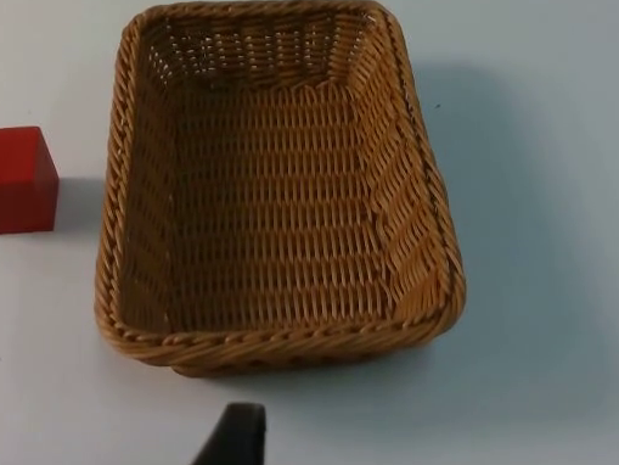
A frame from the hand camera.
camera-nearest of the spot at pixel (x=595, y=255) and the basket at pixel (x=114, y=251): The basket at pixel (x=114, y=251)
depth of the spot at pixel (x=411, y=16): 669 millimeters
the spot at pixel (x=282, y=118) behind the spot at pixel (x=77, y=321) (depth): 117 millimeters
lens-to-spot at pixel (x=360, y=328) distance: 390 millimeters
direct distance the basket at pixel (x=114, y=251)–the spot at pixel (x=360, y=328): 145 millimeters
foreground pick, the spot at pixel (x=613, y=28) vs the spot at pixel (x=373, y=181): The spot at pixel (x=373, y=181)
